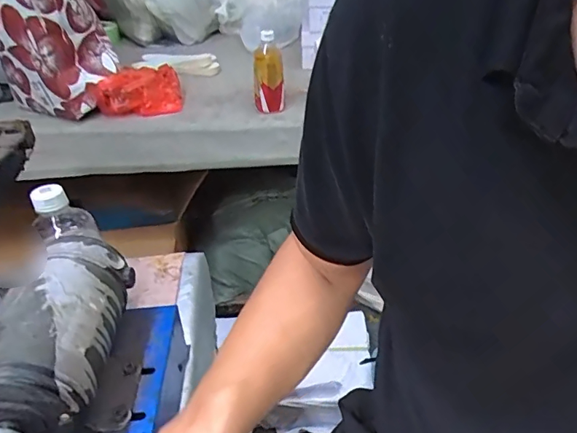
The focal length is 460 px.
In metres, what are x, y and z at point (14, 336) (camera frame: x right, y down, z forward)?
(-0.185, 0.081, 0.324)

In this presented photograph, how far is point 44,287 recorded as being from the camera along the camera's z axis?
14.41 inches

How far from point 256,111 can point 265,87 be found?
9.0 centimetres

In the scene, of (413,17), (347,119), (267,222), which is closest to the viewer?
(413,17)

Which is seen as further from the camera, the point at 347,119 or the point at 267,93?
the point at 267,93

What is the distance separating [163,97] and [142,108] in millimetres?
60

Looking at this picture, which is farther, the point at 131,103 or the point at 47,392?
the point at 131,103

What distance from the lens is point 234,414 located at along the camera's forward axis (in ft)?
1.157

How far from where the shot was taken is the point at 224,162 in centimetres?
111.7

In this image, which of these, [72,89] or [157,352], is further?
[72,89]

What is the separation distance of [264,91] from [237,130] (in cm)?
11.4

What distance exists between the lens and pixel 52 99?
1057 mm

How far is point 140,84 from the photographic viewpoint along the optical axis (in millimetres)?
1062

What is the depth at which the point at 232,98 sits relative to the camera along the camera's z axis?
1.165m

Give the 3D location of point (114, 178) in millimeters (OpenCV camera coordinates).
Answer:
(-435, -94, 1179)

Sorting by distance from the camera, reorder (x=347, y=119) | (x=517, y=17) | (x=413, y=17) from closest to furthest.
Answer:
(x=517, y=17) → (x=413, y=17) → (x=347, y=119)

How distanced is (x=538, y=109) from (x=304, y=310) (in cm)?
28.1

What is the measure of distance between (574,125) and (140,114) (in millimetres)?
1039

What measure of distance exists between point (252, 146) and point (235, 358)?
2.509 feet

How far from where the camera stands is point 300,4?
1650 mm

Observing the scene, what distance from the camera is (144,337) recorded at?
1.446ft

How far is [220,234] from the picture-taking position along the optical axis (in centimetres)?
149.0

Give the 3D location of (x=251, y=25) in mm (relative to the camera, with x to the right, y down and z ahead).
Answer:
(-124, -650, 1570)
